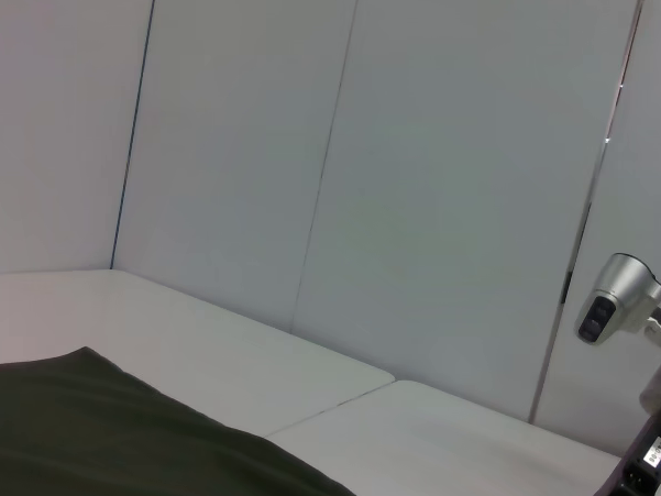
Figure out whether point (629, 423) or point (220, 23) is nearer the camera.
Options: point (220, 23) | point (629, 423)
=> point (629, 423)
What's the distance to point (550, 344) from the camera position?
Options: 833 mm | 3571 mm | 1725 mm
=> 833 mm
How far is point (191, 234) from me, looking through this camera?
Options: 777 mm | 1109 mm
=> 1109 mm
Which is farther out, point (548, 466) or point (508, 319)?
Options: point (548, 466) | point (508, 319)
=> point (508, 319)
Tell me if point (274, 197) is beyond 2000 mm from the camera.
Options: Yes | No
=> No
